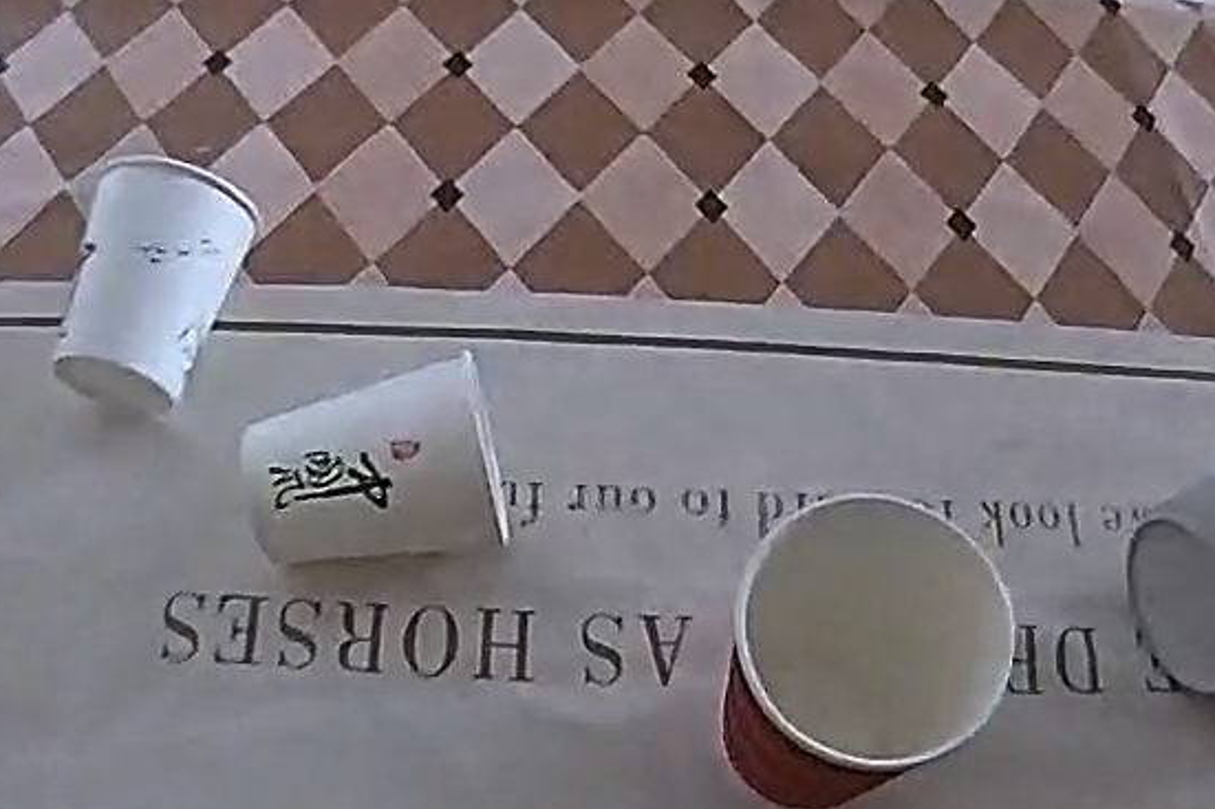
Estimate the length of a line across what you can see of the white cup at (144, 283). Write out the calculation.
Physical span ~ 6.0 cm
Edge pixels: (83, 259), (218, 313)
Span in the image = sqrt((218 - 83)**2 + (313 - 259)**2) = 145 px
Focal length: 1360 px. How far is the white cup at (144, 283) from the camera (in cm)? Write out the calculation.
Depth = focal length * physical span / span in the image = 1360 * 6.0 / 145 = 56.3 cm
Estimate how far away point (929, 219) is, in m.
0.597
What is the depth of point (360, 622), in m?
0.522
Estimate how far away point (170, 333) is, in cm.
53.6
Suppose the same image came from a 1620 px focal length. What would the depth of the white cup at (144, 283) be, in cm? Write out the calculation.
Depth = focal length * physical span / span in the image = 1620 * 6.0 / 145 = 67.0 cm
